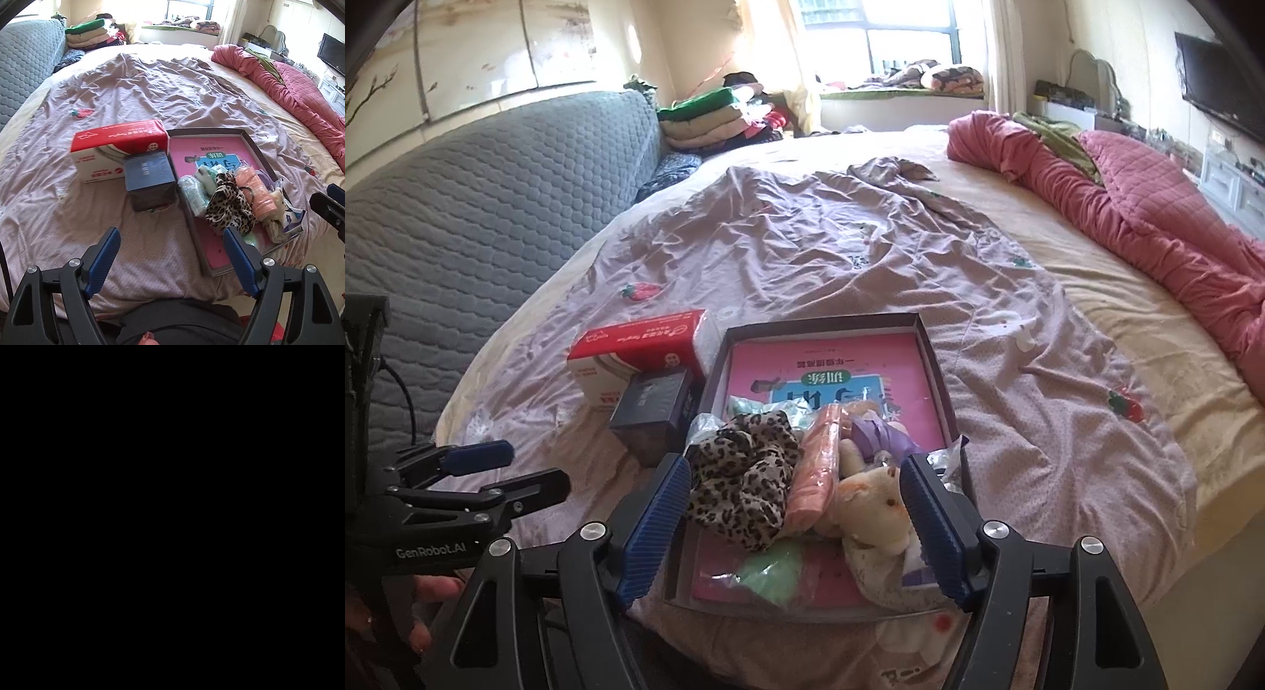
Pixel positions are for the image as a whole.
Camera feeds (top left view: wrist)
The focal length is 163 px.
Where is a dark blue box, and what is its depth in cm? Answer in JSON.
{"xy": [149, 180], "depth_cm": 24.3}
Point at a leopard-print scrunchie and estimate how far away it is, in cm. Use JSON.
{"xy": [228, 207], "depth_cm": 21.7}
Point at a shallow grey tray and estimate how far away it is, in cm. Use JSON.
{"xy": [258, 153], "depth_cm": 36.4}
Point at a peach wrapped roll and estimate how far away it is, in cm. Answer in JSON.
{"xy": [257, 191], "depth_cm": 23.8}
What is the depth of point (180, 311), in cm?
18.4
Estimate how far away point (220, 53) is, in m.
0.853
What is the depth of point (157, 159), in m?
0.268
